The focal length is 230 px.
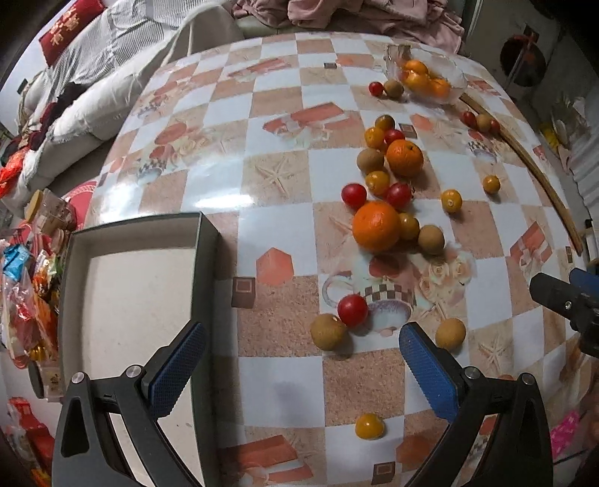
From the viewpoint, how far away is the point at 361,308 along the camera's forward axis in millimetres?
155

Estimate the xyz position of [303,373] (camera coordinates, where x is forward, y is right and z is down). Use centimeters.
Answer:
(16.0, 0.1, 8.9)

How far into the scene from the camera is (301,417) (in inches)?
5.87

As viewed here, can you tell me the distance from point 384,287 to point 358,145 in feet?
0.473

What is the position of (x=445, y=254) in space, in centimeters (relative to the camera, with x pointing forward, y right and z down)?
(17.7, 12.7, -0.2)

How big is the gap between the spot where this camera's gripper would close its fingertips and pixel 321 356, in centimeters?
5.4

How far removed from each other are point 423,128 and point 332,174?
0.466ft

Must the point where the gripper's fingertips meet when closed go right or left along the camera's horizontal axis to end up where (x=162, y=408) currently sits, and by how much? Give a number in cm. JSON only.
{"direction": "left", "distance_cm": 5.0}

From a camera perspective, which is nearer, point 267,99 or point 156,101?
point 267,99

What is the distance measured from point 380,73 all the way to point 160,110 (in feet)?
1.156

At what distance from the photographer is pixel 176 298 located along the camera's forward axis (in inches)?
7.02

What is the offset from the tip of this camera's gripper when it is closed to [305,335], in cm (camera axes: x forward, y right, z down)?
(3.8, 0.3, 2.6)

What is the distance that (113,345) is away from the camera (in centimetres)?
16.5

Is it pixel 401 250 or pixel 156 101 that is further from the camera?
pixel 156 101

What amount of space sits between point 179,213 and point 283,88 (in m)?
0.224

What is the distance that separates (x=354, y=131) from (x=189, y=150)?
0.190 meters

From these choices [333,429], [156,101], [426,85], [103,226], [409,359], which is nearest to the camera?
[409,359]

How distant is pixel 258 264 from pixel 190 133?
0.665 feet

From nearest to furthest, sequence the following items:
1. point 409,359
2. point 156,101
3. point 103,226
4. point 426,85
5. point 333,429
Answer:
1. point 409,359
2. point 333,429
3. point 103,226
4. point 426,85
5. point 156,101

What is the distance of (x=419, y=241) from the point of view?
17.1cm

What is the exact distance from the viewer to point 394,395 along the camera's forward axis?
0.487 ft

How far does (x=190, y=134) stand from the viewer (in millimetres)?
239

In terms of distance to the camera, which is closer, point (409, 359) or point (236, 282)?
point (409, 359)

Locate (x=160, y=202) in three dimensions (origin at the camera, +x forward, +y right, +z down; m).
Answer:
(0.213, -0.154, -0.058)

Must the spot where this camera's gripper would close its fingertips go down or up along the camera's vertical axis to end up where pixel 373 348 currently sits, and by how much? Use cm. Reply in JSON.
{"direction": "down", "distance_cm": 3.7}

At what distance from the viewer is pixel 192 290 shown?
5.67 inches

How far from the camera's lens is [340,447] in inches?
5.41
